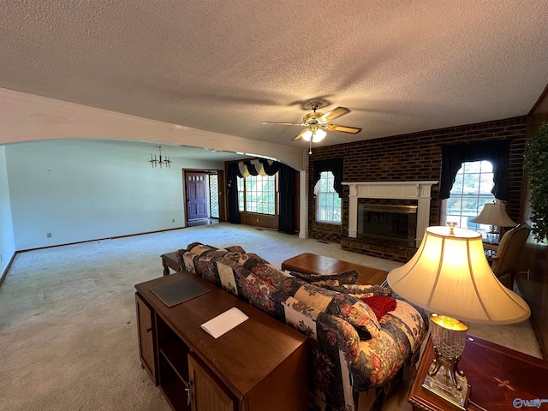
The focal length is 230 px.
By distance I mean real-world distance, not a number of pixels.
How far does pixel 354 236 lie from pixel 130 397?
14.6 ft

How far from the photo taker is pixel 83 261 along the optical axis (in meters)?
4.08

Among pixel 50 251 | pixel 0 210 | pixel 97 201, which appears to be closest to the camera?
pixel 0 210

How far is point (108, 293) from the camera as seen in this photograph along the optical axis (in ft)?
9.53

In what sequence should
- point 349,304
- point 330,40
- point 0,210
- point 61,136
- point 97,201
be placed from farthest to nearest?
point 97,201 → point 0,210 → point 61,136 → point 330,40 → point 349,304

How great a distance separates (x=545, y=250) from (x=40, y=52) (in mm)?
4329

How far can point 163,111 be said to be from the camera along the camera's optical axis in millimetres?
2836

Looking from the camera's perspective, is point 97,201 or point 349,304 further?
point 97,201

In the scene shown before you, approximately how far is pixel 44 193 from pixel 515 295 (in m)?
7.12

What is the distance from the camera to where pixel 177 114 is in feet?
9.63

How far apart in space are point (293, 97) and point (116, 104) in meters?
1.98

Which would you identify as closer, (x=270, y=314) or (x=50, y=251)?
(x=270, y=314)

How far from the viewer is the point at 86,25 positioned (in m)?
1.33

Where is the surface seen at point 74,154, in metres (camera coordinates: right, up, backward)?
(-4.57, 1.17, -5.21)

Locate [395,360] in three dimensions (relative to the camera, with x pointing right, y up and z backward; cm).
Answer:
(61, -77, -114)

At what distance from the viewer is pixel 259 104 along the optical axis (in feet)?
8.52

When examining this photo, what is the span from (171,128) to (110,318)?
2538 millimetres

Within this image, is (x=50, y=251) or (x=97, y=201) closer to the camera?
(x=50, y=251)

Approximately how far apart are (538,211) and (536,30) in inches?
47.3

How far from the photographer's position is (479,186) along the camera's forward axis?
366cm

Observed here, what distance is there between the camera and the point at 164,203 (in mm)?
6875

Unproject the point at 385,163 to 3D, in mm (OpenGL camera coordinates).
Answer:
(2215, 823, -4492)

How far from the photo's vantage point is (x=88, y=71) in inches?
72.6
